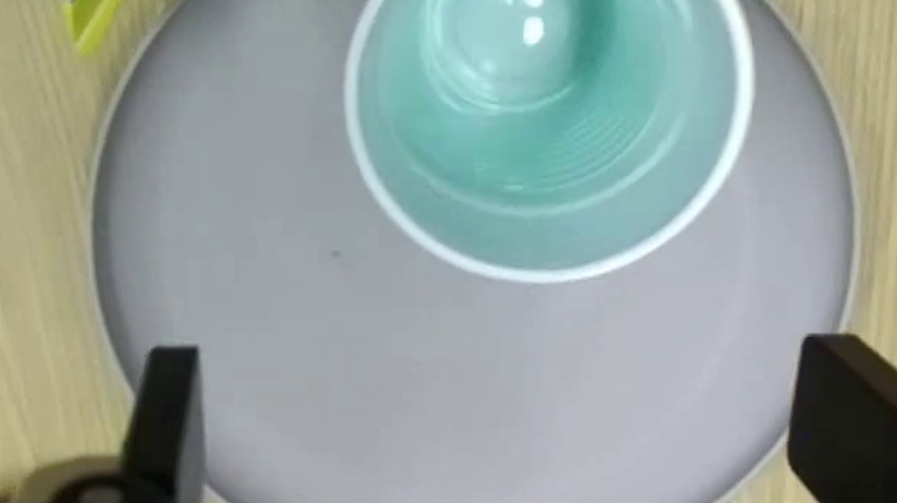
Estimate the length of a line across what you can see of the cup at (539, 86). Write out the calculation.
True span: about 12.6 cm
Edge pixels: (345, 86), (753, 86)
Apparent span = 753 - 345 = 408 px
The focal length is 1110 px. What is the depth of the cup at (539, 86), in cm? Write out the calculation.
Distance from the camera = focal length * true span / apparent span = 1110 * 12.6 / 408 = 34.3 cm
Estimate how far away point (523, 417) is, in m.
0.41
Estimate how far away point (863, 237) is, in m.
0.38
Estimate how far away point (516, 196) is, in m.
0.38
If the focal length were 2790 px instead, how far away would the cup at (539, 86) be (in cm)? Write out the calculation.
Distance from the camera = focal length * true span / apparent span = 2790 * 12.6 / 408 = 86.2 cm
